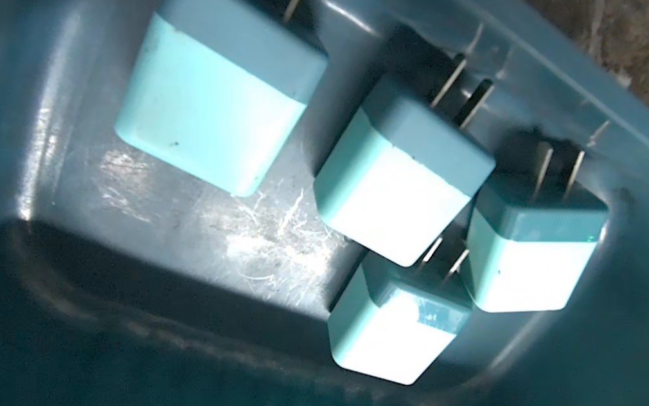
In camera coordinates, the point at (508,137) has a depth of 153 mm.
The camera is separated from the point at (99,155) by 143 mm.
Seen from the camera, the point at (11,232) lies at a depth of 148 mm.
